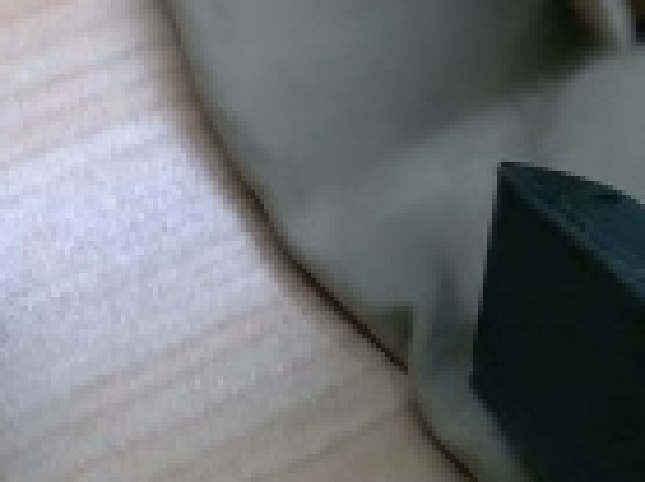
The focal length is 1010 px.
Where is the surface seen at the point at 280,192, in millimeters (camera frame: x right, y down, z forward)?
(-5, -5, 106)

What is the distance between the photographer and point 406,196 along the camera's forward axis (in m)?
0.103

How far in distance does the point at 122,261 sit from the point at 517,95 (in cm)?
4.7

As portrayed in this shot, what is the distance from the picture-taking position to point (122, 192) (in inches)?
4.67

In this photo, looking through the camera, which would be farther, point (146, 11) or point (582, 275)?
point (146, 11)

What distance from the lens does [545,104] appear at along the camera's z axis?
0.364ft

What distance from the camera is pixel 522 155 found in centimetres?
10.8

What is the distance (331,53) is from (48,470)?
5.3 centimetres

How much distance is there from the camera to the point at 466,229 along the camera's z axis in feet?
0.338

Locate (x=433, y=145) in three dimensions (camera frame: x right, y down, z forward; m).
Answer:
(0.011, -0.010, 0.106)

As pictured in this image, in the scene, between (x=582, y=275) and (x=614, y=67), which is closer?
(x=582, y=275)

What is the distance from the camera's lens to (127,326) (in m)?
0.112

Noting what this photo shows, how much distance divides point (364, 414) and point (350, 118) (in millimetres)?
32

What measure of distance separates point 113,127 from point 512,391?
58mm

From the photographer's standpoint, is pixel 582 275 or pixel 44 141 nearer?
pixel 582 275

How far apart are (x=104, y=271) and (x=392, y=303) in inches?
1.33

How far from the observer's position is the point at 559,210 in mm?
88

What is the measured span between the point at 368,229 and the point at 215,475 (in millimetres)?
31

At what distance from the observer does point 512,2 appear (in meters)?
0.118

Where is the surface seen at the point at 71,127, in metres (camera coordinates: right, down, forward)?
(-0.031, -0.014, 0.121)

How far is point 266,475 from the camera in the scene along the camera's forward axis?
4.26 inches
